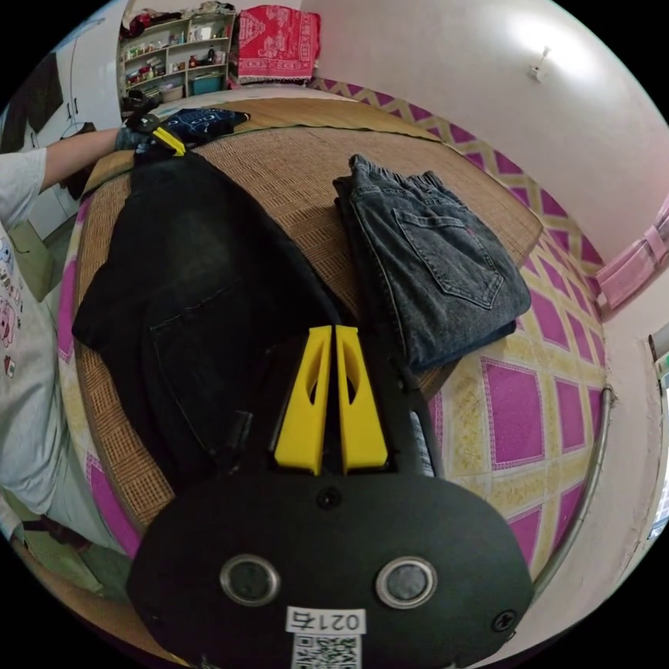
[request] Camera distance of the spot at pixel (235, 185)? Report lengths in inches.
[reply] around 15.8 in
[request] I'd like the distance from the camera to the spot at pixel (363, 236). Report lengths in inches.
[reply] around 11.7 in
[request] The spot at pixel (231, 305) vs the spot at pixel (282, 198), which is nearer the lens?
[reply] the spot at pixel (231, 305)
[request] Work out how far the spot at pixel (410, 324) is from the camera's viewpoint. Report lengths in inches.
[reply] around 9.7 in
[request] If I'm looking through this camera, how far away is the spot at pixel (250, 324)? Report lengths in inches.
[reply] around 10.5 in
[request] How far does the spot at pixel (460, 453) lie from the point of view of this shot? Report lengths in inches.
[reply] around 10.4 in
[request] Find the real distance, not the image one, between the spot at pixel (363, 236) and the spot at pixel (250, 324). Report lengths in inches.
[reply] around 7.8 in
